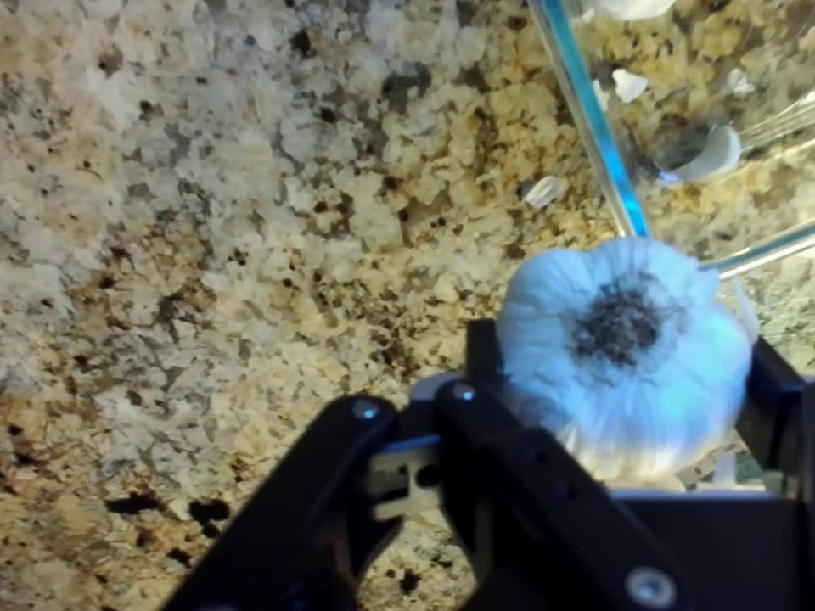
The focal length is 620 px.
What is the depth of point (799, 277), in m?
0.286
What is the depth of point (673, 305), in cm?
13.8
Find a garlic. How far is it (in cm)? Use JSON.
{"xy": [626, 344], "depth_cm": 13.4}
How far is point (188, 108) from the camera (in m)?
0.261
